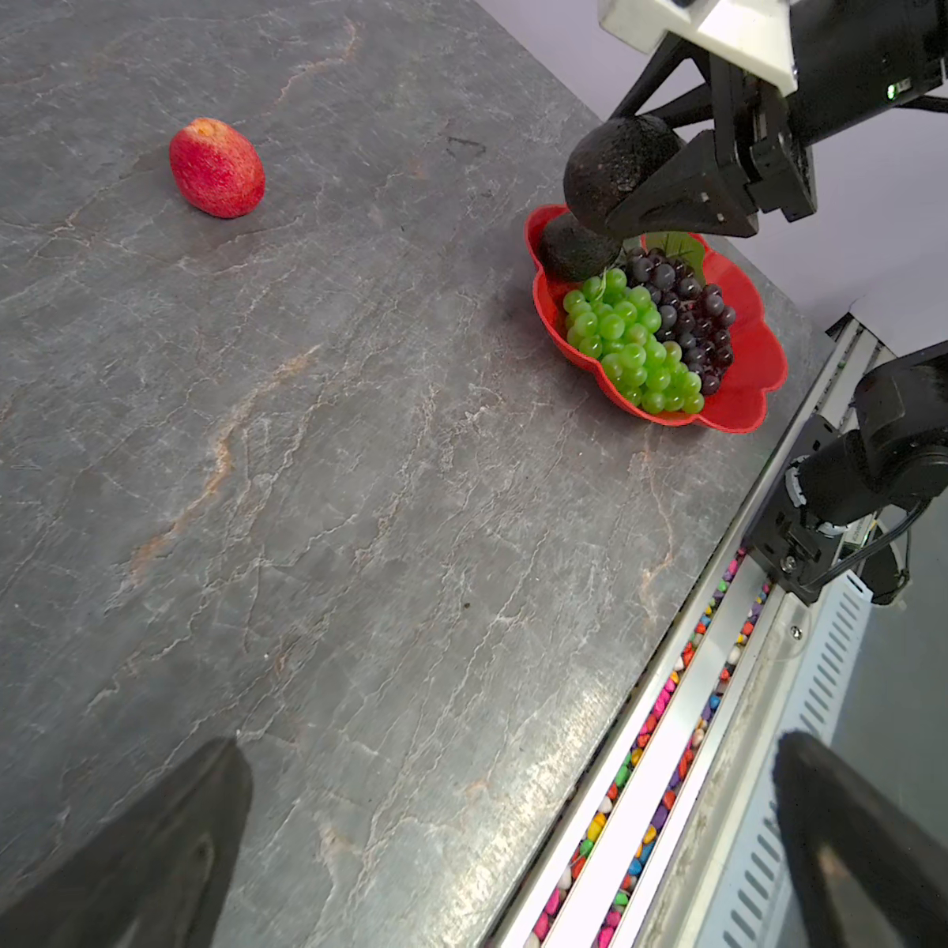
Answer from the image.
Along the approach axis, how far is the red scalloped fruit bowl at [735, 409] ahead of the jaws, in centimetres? Something like 35.4 cm.
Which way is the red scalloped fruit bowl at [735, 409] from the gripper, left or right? right
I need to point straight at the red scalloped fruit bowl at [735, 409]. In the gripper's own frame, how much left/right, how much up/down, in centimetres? The gripper should go 20.4 cm right and 7.1 cm down.
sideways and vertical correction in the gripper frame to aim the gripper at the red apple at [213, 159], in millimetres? Aligning the claw with the red apple at [213, 159] in the end effector's frame takes 180 mm left and 100 mm up.
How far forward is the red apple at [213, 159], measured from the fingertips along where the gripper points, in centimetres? 33.7 cm or so.
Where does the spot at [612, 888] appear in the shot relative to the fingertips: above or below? The spot at [612, 888] appears below the fingertips in the shot.
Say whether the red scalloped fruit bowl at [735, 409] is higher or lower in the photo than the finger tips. In the photo, the red scalloped fruit bowl at [735, 409] appears higher than the finger tips.
